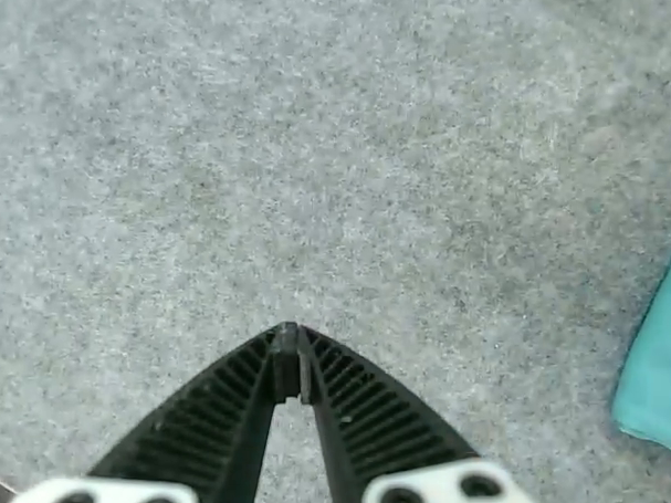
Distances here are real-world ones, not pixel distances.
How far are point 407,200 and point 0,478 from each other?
23.3 cm

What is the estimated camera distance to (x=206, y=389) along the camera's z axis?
100 mm

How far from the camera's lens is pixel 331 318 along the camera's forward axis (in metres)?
0.214

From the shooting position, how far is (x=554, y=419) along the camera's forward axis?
0.209m

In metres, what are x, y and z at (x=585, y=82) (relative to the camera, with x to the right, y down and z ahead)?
(0.094, -0.064, 0.192)

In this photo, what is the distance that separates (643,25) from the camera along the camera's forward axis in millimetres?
188

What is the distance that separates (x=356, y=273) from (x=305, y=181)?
0.044 m

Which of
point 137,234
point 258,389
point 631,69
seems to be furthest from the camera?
point 137,234

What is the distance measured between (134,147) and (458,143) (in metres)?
0.136

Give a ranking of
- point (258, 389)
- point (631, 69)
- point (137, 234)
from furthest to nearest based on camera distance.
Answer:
point (137, 234)
point (631, 69)
point (258, 389)

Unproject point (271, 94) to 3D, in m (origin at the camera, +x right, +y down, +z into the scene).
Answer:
(-0.026, -0.064, 0.205)

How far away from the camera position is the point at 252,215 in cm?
21.2

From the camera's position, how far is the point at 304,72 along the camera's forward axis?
0.203 metres

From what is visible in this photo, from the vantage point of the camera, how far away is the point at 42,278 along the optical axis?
22.6cm

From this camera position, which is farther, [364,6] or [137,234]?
[137,234]

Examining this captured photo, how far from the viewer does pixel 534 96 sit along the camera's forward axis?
0.640ft

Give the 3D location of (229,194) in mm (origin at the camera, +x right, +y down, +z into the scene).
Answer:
(-45, -24, 212)

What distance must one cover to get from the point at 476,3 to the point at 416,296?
116mm

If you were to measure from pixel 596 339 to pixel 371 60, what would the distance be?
142 millimetres

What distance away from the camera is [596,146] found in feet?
0.639

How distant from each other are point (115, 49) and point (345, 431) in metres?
0.193

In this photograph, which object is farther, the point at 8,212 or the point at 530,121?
the point at 8,212

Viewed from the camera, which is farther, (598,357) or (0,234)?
(0,234)
